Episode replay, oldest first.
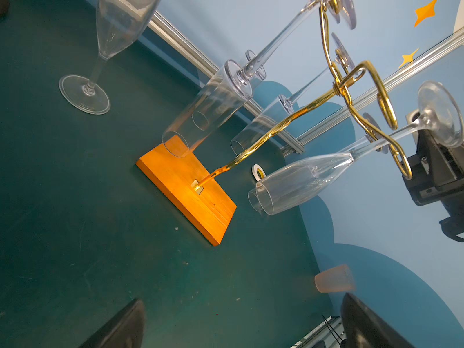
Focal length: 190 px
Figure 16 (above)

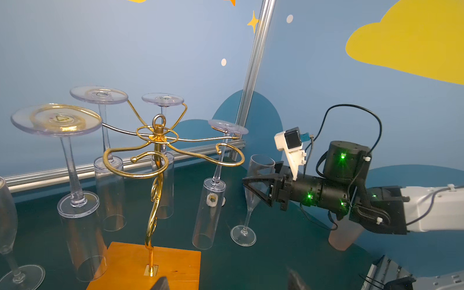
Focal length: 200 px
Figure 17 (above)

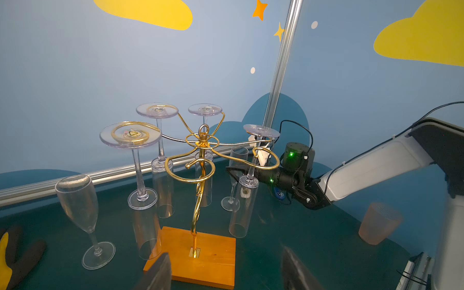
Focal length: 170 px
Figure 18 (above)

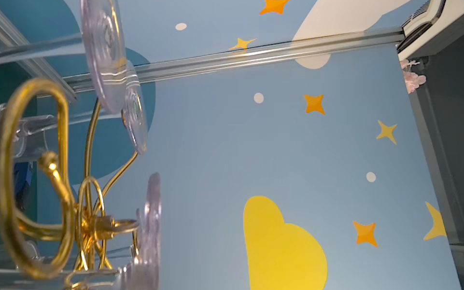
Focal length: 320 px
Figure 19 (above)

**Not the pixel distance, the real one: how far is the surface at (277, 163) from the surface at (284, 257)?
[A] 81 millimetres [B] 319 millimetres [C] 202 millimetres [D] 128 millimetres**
[C]

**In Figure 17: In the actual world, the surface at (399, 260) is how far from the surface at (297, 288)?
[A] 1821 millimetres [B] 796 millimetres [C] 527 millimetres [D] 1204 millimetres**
[B]

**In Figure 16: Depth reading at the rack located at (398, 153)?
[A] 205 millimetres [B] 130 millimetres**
[A]

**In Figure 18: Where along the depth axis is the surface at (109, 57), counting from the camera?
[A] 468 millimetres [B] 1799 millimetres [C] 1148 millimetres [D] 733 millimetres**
[A]

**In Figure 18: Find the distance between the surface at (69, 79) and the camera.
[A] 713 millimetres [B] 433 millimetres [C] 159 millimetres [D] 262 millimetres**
[B]

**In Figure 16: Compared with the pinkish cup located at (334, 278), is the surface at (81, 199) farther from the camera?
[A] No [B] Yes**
[A]

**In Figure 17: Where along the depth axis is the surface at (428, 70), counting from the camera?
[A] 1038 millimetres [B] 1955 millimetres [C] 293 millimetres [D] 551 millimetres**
[D]

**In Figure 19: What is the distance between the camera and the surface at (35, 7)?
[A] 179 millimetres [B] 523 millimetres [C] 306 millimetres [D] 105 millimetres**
[B]

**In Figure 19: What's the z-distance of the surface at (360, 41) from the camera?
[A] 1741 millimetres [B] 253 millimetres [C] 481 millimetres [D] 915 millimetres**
[D]

